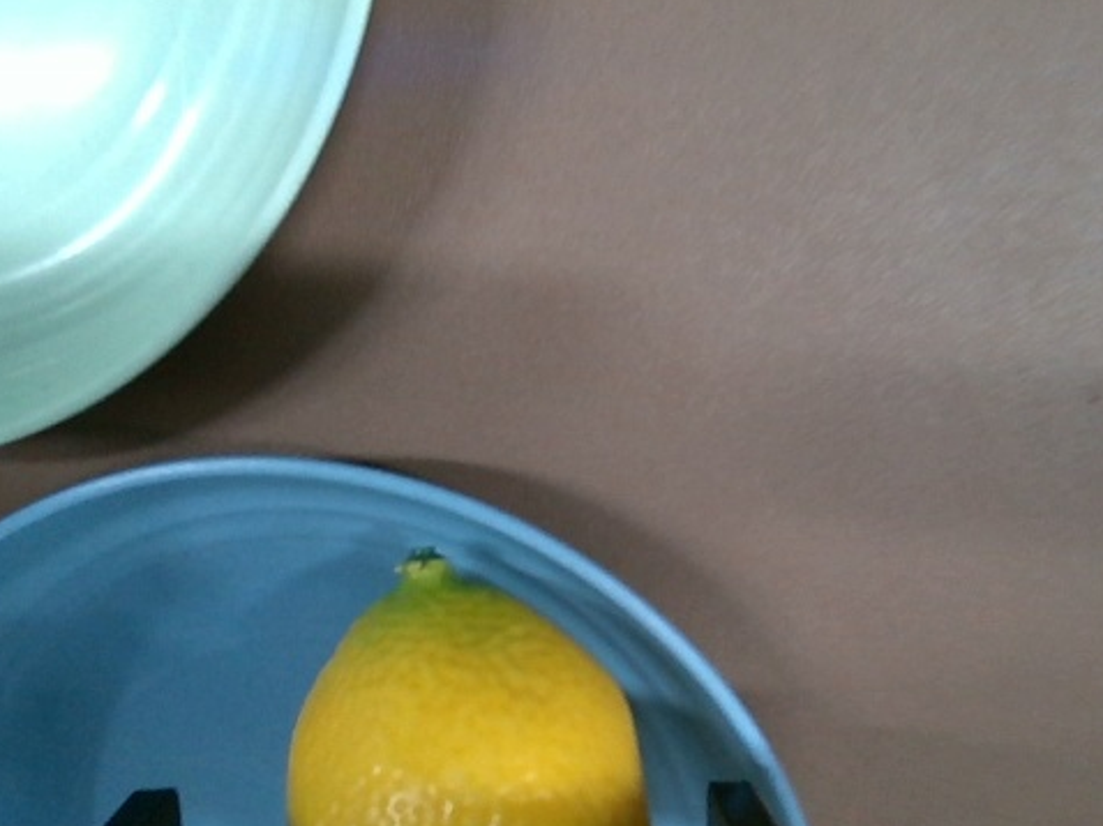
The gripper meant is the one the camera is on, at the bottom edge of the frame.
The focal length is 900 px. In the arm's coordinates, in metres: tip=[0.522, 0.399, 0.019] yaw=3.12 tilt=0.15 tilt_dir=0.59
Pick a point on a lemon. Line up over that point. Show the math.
Lemon: at (481, 804)
Going straight down, the gripper lands at: (447, 796)
Error right in the image ≈ 0.012 m
Error up in the image ≈ 0.020 m
Image right, in the arm's axes = (cos(yaw), sin(yaw)) = (cos(3.12), sin(3.12)) = (-1.000, 0.022)
Image up, in the arm's axes = (-sin(yaw), cos(yaw)) = (-0.022, -1.000)
Move = error right × image right + error up × image up = 0.012 × (-1.000, 0.022) + 0.020 × (-0.022, -1.000) = (-0.012, -0.020) m
Goal = tip + move = (0.522, 0.399) + (-0.012, -0.020) = (0.510, 0.379) m
Length of the move = √((-0.012)² + (-0.020)²) = 0.023 m
Lined up before the move (within 0.02 m)? 0.023 ≥ 0.02, so no
